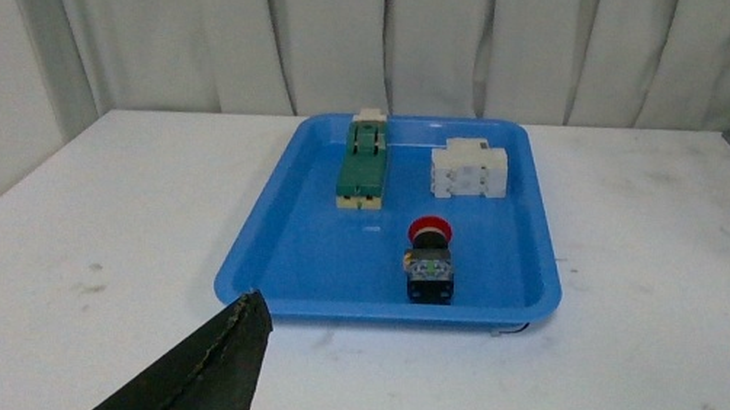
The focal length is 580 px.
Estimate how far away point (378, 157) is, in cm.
59.8
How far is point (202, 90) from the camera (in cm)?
71.6
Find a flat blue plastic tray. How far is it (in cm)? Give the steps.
Pixel: (298, 258)
Edges: (252, 212), (549, 228)
Size in the image = √((549 - 252)² + (228 - 212)²) = 297 px
True size ≈ 26.1 cm
Distance from the camera = focal length · true size / size in the image = 580 · 26.1 / 297 = 51.0 cm
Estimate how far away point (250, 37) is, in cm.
66.9
